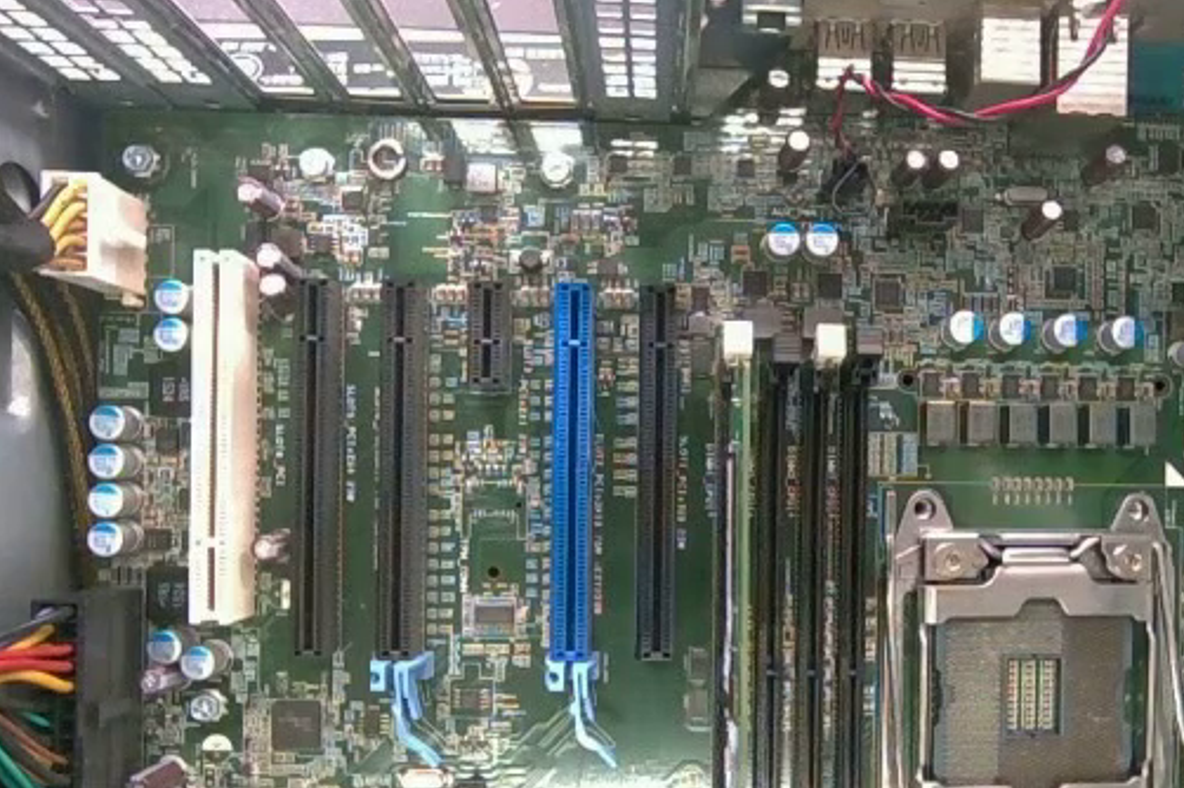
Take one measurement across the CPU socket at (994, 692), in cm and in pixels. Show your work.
Physical size ≈ 7.9 cm
Edge pixels: (882, 695), (1181, 688)
Apparent size = sqrt((1181 - 882)^2 + (695 - 688)^2) = 299 px
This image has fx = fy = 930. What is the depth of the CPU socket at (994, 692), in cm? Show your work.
Depth = focal length * physical size / apparent size = 930 * 7.9 / 299 = 24.6 cm
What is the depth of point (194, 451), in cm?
21.1
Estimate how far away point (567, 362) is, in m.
0.223
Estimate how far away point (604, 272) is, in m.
0.232
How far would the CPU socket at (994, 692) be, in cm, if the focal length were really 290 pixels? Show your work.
Depth = focal length * physical size / apparent size = 290 * 7.9 / 299 = 7.7 cm
